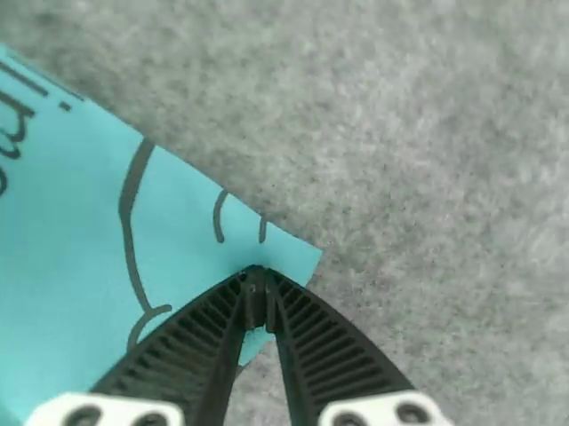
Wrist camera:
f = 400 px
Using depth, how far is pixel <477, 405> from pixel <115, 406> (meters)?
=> 0.133 meters
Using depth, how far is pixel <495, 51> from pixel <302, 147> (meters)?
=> 0.068 meters
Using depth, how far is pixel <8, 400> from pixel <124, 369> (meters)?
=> 0.073 meters
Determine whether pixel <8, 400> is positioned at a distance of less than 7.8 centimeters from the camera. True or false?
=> False
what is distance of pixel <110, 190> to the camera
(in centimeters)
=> 11.3 centimeters
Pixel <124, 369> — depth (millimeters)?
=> 80 millimeters
